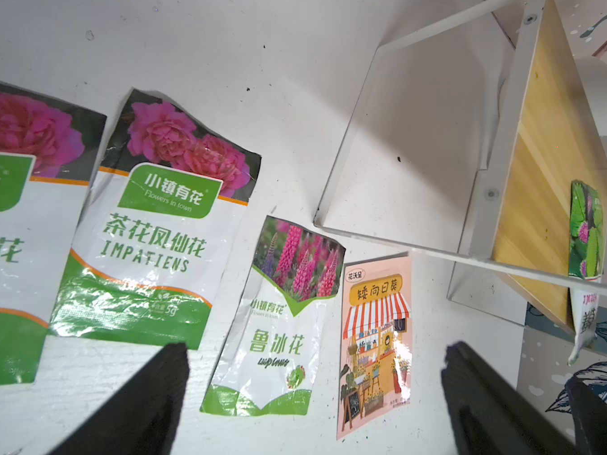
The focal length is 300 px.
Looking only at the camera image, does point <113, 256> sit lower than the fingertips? No
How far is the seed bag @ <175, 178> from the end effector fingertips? About 16.0 cm
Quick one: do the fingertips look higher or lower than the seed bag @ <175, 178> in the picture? Lower
